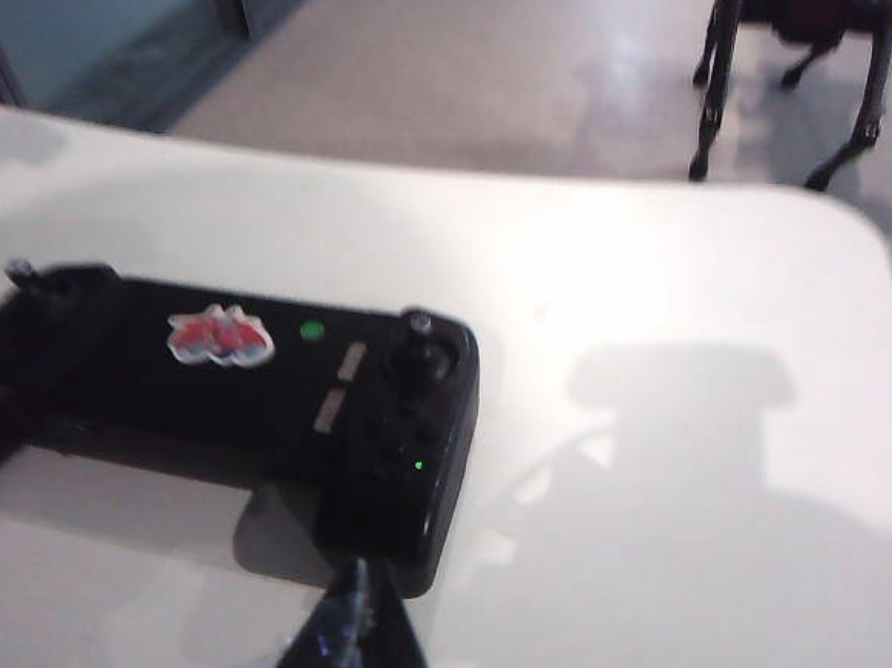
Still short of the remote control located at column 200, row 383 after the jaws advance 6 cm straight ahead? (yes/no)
Yes
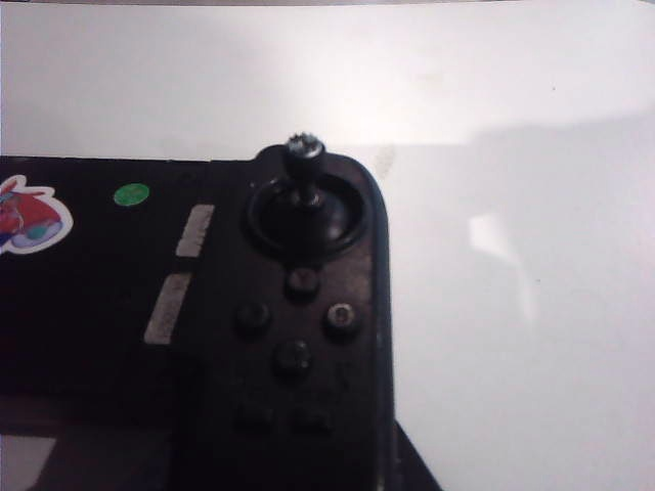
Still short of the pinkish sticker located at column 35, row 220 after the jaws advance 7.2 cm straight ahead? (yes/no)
No
